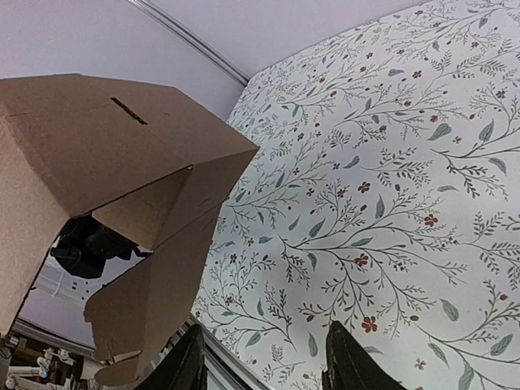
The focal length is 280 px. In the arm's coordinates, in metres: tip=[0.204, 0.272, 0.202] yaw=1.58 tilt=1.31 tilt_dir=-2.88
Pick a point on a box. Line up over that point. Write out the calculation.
Box: pixel (114, 162)
Where the gripper would land: (412, 359)
Offset right in the image ≈ -0.010 m
Offset up in the image ≈ 0.047 m
Image right, in the arm's axes = (cos(yaw), sin(yaw)) = (cos(1.58), sin(1.58)) = (-0.009, 1.000)
Image up, in the arm's axes = (-sin(yaw), cos(yaw)) = (-1.000, -0.009)
Move = offset right * image right + offset up * image up = -0.010 * (-0.009, 1.000) + 0.047 * (-1.000, -0.009) = (-0.047, -0.010) m
Target = tip + move = (0.204, 0.272) + (-0.047, -0.010) = (0.157, 0.262) m
Distance to move = sqrt((-0.047)^2 + (-0.010)^2) = 0.048 m
Lined up to begin with (within 0.02 m)? 0.048 >= 0.02, so no
